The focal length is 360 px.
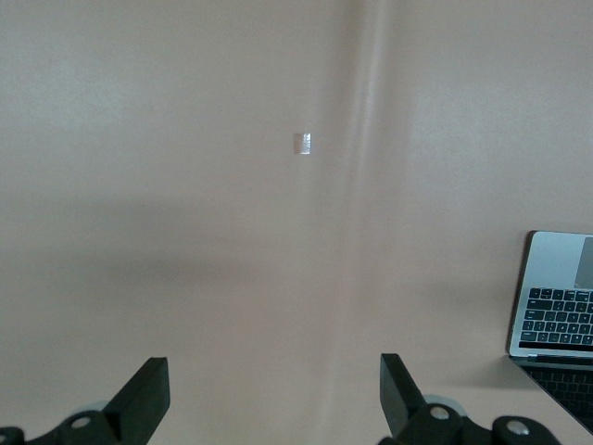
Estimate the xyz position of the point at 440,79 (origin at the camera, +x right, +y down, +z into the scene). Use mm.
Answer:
(201, -210, 509)

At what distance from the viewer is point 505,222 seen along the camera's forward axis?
0.550 metres

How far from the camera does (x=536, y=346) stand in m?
0.586

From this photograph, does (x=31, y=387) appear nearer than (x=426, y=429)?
No

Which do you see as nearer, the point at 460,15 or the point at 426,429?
the point at 426,429

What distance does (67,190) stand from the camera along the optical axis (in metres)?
0.527

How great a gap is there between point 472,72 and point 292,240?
35.4cm

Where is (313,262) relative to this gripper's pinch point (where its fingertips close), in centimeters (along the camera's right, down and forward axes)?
(3.2, -0.6, 39.1)

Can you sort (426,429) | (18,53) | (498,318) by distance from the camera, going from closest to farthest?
(426,429)
(18,53)
(498,318)

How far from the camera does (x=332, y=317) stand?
572mm

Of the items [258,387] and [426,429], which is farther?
[258,387]

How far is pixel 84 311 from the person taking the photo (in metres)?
0.562

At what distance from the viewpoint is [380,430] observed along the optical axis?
0.613m

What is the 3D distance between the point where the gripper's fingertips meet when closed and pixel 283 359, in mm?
447

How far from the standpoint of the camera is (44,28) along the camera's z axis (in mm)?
486

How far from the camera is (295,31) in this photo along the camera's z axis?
49.4 cm

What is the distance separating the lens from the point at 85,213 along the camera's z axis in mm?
534

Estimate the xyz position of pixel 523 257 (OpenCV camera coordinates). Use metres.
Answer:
(0.352, 0.048, 0.561)

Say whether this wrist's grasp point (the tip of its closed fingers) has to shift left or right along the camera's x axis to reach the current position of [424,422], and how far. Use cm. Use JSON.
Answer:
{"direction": "right", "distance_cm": 4.6}

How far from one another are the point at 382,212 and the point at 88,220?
17.41 inches

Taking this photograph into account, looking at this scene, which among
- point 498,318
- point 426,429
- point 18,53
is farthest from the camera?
point 498,318

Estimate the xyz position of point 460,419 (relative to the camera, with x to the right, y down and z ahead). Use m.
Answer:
(0.046, 0.055, 0.102)

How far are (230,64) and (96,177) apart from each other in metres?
0.255

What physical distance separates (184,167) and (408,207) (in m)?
0.337

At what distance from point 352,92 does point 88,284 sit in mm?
493

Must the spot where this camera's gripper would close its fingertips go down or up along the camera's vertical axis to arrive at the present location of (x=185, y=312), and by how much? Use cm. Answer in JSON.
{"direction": "down", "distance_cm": 7.4}

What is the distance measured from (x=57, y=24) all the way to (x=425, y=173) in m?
0.555
